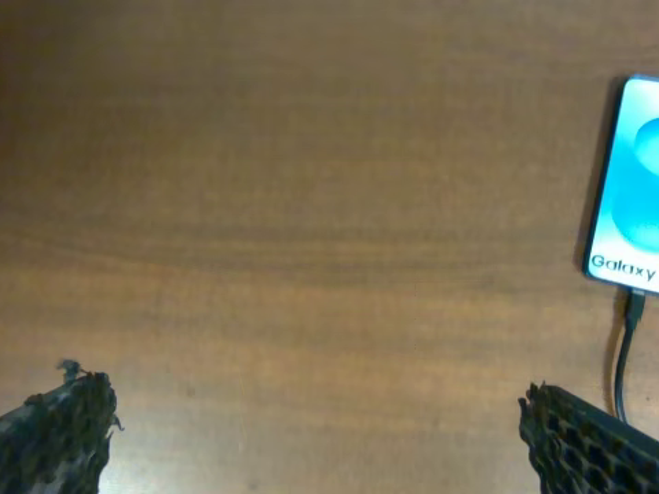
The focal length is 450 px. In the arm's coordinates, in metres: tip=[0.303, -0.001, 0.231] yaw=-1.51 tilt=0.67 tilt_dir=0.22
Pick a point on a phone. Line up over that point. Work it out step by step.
Phone: at (651, 233)
Spot straight below the gripper: (367, 357)
Error right in the image ≈ 0.203 m
Error up in the image ≈ 0.088 m
Image right, in the arm's axes = (cos(yaw), sin(yaw)) = (cos(-1.51), sin(-1.51)) = (0.061, -0.998)
Image up, in the arm's axes = (-sin(yaw), cos(yaw)) = (0.998, 0.061)
Move = error right × image right + error up × image up = 0.203 × (0.061, -0.998) + 0.088 × (0.998, 0.061) = (0.100, -0.197) m
New position = tip + move = (0.303, -0.001) + (0.100, -0.197) = (0.403, -0.198) m
Distance to move = √(0.100² + (-0.197)²) = 0.221 m
Lined up before moving (within 0.02 m)? 0.221 ≥ 0.02, so no
